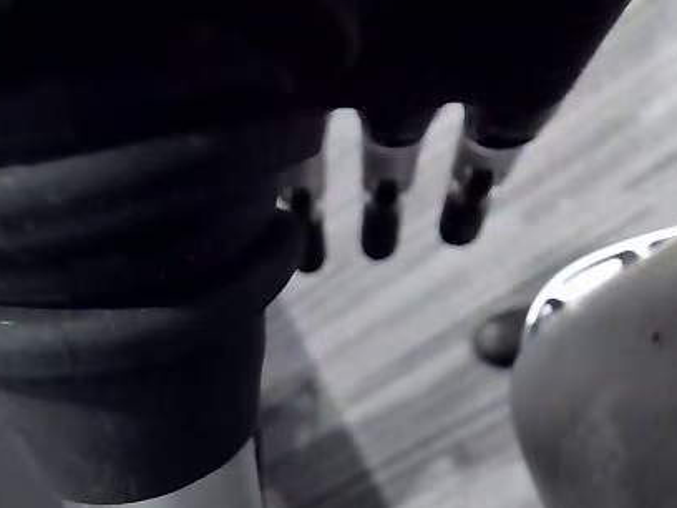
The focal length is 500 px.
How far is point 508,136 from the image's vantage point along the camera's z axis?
5.25 inches

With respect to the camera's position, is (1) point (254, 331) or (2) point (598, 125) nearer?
(1) point (254, 331)

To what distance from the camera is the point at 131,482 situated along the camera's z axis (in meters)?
0.06

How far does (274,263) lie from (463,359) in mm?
542

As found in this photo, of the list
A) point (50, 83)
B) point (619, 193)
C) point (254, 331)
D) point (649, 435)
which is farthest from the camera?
point (619, 193)

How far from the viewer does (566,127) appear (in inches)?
22.20

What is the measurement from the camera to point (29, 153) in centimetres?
4.7

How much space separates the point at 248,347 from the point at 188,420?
0.01 m

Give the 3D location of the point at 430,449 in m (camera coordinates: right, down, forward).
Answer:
(0.109, 0.230, 0.572)

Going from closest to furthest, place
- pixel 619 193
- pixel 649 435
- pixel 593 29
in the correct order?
pixel 593 29 < pixel 649 435 < pixel 619 193

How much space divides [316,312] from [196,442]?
0.59 meters

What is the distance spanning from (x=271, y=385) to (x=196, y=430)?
62.2 cm

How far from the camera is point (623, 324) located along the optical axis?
13.5cm

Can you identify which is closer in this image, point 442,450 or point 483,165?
point 483,165

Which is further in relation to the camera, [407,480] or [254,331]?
[407,480]

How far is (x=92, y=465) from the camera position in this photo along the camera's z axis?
0.191 feet

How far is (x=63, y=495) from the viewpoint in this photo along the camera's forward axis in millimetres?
63

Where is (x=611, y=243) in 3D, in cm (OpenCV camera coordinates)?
(29.0, -1.1, 53.3)

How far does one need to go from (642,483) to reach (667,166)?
20.24 inches

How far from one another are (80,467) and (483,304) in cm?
55.1

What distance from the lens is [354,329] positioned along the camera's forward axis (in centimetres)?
62.5

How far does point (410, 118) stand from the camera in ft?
0.34

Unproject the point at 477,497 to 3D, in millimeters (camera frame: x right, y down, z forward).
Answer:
(158, 276, 546)
